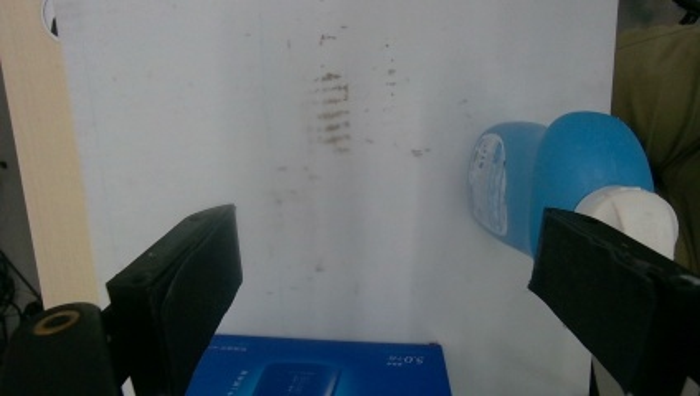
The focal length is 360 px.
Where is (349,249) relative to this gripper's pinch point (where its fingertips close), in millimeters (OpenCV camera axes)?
(-11, 42, 231)

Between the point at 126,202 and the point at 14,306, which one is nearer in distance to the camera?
the point at 126,202

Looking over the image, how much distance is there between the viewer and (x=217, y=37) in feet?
1.08

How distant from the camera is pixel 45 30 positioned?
0.36 meters

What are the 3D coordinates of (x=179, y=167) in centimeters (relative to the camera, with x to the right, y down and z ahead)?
(-16.9, -3.1, 35.3)

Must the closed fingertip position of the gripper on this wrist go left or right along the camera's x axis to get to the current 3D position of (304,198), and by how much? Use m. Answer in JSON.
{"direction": "left", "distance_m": 0.053}

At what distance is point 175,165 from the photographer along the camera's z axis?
0.35m

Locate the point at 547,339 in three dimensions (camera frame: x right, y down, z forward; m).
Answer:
(0.186, 0.133, 0.337)

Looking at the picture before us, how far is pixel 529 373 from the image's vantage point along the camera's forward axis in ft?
1.13

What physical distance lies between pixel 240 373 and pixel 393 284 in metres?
0.16

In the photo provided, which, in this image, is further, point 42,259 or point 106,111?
point 42,259

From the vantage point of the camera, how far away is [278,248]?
35.3 cm

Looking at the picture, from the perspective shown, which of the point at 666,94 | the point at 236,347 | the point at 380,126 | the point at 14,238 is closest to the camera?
the point at 380,126

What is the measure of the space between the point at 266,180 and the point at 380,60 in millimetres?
153

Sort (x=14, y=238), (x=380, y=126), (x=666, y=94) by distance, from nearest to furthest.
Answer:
1. (x=380, y=126)
2. (x=666, y=94)
3. (x=14, y=238)

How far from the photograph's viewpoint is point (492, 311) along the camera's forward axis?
338 millimetres

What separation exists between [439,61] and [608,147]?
187 millimetres

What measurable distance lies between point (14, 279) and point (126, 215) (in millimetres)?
1204

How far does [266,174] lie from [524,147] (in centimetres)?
22.8

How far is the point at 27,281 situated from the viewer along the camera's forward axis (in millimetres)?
1153

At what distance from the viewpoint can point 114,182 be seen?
0.36m

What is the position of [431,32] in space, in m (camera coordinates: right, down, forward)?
(0.070, -0.144, 0.308)

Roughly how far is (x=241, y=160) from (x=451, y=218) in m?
0.20

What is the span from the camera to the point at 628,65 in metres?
0.40

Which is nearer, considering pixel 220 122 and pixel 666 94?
pixel 220 122

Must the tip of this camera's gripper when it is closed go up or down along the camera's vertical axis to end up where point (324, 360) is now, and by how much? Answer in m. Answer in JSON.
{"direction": "down", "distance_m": 0.141}

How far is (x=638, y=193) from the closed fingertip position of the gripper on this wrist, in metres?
0.10
